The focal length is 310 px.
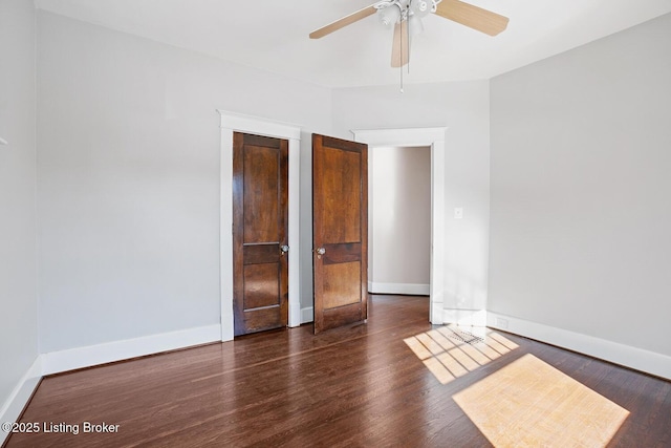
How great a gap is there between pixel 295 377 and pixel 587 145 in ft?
11.0

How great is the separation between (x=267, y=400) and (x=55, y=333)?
1.86m

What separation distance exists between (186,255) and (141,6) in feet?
6.86

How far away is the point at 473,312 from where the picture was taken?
3666 mm

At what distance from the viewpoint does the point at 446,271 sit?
12.2 ft

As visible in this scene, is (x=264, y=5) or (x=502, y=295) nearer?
(x=264, y=5)

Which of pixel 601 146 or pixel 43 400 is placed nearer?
pixel 43 400

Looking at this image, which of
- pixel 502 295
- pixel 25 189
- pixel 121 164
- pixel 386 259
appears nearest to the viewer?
pixel 25 189

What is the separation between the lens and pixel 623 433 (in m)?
1.81

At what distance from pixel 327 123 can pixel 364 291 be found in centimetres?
217

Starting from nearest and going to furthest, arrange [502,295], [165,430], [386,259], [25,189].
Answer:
[165,430] → [25,189] → [502,295] → [386,259]

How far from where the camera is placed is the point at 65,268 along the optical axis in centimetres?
252

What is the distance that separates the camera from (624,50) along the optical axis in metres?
2.67

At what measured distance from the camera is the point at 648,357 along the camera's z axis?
99.1 inches

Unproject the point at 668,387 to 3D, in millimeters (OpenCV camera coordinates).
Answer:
(2478, 1218, 2305)

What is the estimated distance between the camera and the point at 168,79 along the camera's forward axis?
293cm

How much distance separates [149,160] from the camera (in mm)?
2842

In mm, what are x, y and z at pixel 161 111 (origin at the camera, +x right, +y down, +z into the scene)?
(-1624, -1050, 2896)

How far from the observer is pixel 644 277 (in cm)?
257

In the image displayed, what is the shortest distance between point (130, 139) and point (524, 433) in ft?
12.0

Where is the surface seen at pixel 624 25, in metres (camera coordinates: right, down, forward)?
(2.43, -1.66, 2.60)

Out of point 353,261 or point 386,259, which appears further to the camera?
point 386,259

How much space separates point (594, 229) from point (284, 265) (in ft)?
10.2
